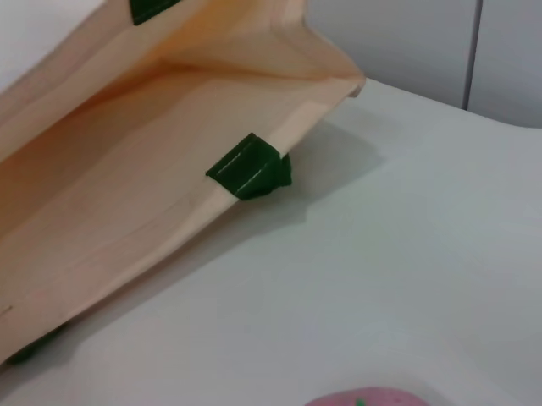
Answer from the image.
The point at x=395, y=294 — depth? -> Roughly 265 millimetres
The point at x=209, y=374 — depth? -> Roughly 247 millimetres
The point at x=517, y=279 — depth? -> Roughly 262 millimetres
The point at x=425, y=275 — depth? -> Roughly 272 millimetres
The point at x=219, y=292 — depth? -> Roughly 283 millimetres
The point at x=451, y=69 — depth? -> Roughly 417 millimetres
